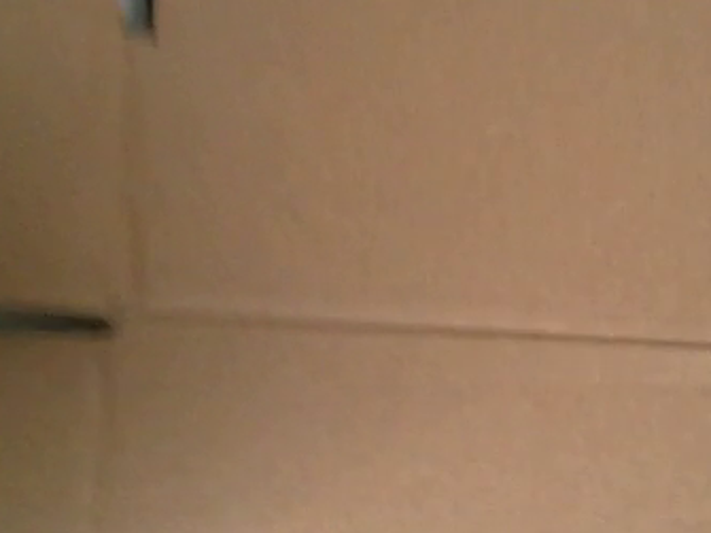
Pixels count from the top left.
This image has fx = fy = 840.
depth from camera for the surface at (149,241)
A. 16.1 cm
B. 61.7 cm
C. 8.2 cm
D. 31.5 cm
A
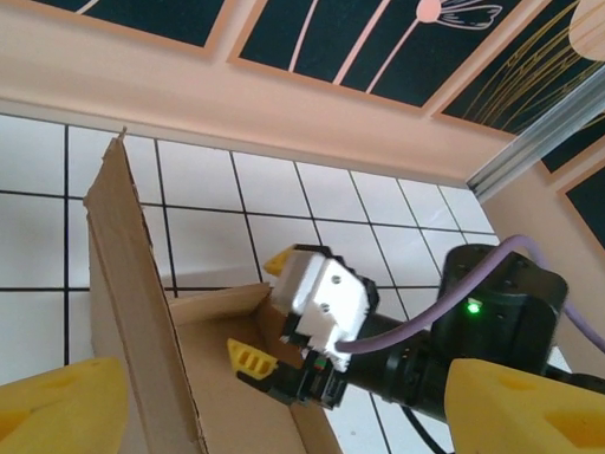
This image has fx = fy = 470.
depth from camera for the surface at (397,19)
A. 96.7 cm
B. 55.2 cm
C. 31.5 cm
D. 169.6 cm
B
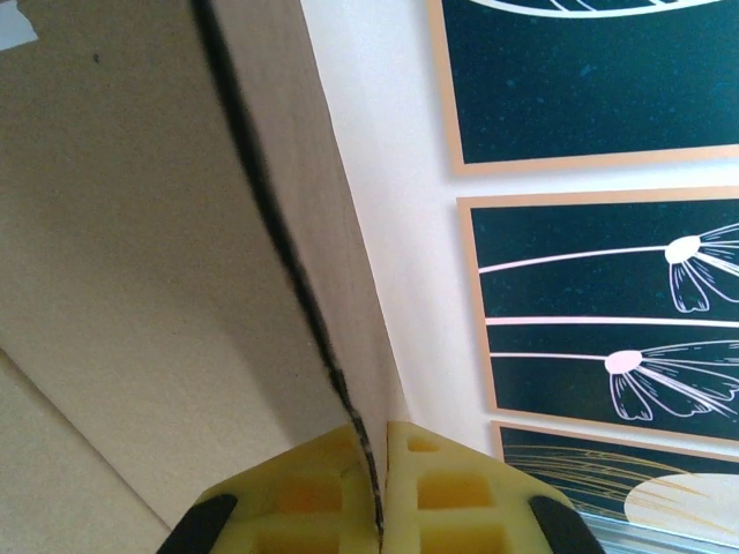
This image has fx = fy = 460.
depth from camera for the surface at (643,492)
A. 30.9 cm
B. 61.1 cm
B
